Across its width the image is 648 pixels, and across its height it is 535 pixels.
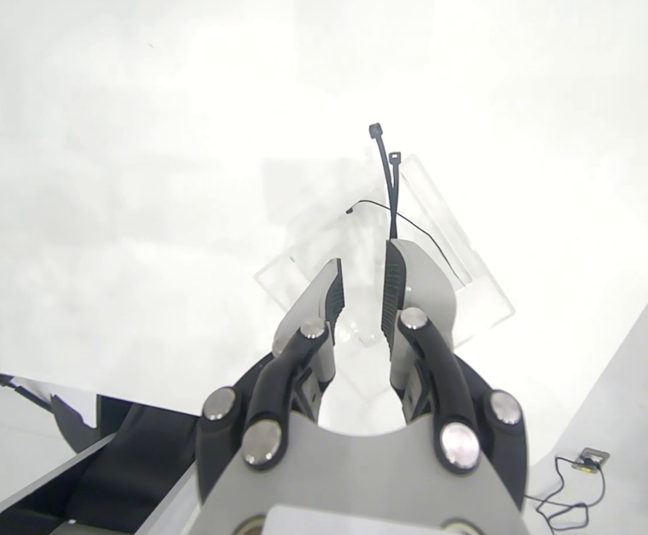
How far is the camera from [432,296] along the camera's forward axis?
3.18 inches

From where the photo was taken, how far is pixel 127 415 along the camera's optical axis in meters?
0.662

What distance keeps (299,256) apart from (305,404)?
0.349ft

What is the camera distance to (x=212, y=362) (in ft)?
0.675

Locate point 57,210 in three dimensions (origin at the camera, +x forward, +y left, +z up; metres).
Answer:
(0.183, 0.157, 0.035)

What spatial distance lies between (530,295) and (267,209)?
7.14 inches

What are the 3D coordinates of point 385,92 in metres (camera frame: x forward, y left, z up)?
(0.133, -0.034, 0.095)

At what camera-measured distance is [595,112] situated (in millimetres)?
118

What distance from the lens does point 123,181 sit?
0.171m

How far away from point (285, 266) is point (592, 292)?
20.6 centimetres

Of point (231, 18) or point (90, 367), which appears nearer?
point (231, 18)

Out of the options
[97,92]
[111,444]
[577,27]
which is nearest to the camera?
[577,27]

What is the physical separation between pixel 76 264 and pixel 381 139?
0.207 meters

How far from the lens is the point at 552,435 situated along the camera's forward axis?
188 mm

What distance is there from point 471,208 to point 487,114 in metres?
0.051

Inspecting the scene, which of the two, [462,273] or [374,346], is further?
[374,346]

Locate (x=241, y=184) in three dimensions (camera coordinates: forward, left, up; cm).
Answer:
(16.1, 4.7, 4.9)

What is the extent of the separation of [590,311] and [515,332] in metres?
0.051

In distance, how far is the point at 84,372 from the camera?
22.2cm

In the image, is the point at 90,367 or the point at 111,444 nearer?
the point at 90,367

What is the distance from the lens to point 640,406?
2.818 ft

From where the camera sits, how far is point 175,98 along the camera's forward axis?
0.151 meters

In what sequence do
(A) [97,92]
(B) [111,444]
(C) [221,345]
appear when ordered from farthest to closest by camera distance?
(B) [111,444] → (C) [221,345] → (A) [97,92]
